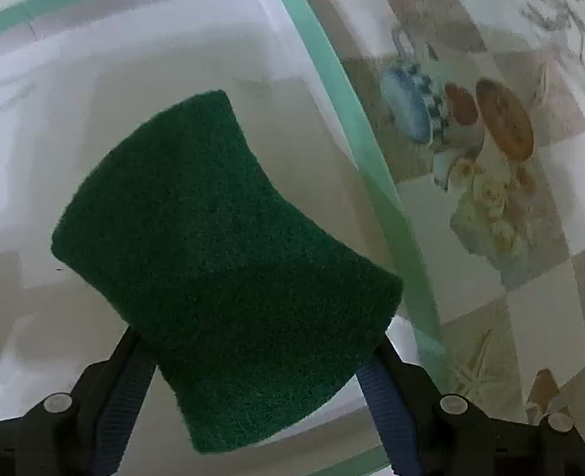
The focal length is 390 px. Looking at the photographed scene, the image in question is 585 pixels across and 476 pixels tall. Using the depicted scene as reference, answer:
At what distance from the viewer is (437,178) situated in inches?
6.83

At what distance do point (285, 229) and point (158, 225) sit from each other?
34mm

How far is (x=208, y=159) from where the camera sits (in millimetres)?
103

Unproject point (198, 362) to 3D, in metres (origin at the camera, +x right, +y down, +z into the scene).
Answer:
(-0.024, 0.032, 0.095)

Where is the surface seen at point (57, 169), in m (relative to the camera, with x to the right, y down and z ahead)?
(-0.098, -0.028, 0.141)

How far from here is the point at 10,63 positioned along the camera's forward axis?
0.144m

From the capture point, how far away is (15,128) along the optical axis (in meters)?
0.140

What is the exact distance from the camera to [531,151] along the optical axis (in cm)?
19.0

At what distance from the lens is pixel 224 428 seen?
9.4 centimetres

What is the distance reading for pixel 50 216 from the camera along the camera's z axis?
137 millimetres

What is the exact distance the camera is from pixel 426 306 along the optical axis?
13.6 cm

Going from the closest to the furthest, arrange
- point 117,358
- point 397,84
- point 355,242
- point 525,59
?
point 117,358 < point 355,242 < point 397,84 < point 525,59

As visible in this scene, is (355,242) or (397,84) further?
(397,84)

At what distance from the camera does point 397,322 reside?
0.153m

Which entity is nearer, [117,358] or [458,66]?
[117,358]

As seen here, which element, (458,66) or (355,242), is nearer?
(355,242)

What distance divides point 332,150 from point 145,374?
11.3cm

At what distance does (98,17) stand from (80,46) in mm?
19

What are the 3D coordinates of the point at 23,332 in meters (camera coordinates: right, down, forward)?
(-0.107, 0.040, 0.127)

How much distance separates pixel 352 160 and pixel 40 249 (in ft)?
0.439

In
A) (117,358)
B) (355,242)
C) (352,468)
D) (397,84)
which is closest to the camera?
(117,358)

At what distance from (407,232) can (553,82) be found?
0.185m

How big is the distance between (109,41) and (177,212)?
0.383 ft
